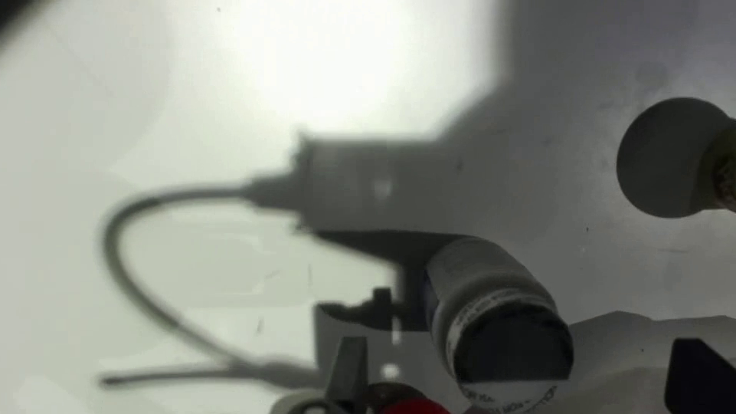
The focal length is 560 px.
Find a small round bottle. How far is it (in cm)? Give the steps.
Pixel: (501, 338)
Opposite edges: (439, 353), (550, 296)
Apparent span = sqrt((550 - 439)^2 + (353 - 296)^2) = 125 px
Physical span: about 4.2 cm
Depth = focal length * physical span / apparent span = 560 * 4.2 / 125 = 18.8 cm
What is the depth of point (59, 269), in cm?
25.0
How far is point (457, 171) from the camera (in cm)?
24.9
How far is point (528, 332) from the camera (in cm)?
18.2
